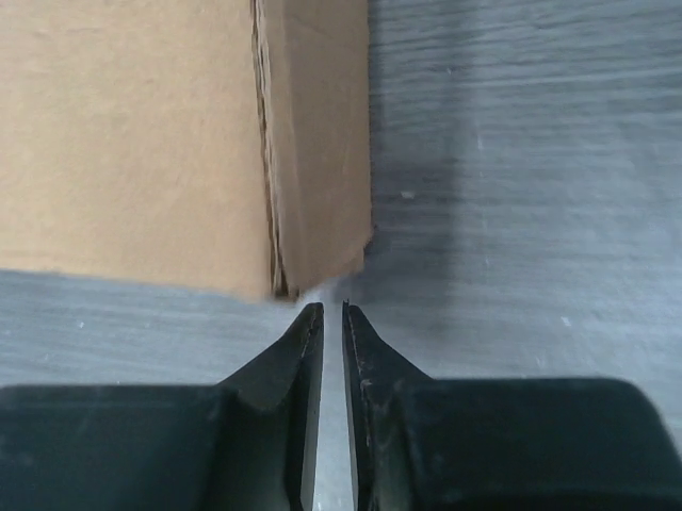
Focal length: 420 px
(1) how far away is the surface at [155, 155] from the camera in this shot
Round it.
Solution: From where the picture was taken, the surface at [155, 155] is about 0.11 m away.
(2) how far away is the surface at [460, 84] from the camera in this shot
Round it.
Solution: From where the picture was taken, the surface at [460, 84] is about 0.12 m away.
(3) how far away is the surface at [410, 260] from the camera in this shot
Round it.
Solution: From where the picture was taken, the surface at [410, 260] is about 0.14 m away.
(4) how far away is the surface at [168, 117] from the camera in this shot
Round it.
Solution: From where the picture was taken, the surface at [168, 117] is about 0.10 m away.
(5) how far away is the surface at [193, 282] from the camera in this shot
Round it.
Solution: From where the picture was taken, the surface at [193, 282] is about 0.11 m away.
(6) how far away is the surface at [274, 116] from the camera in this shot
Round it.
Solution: From where the picture was taken, the surface at [274, 116] is about 0.09 m away.
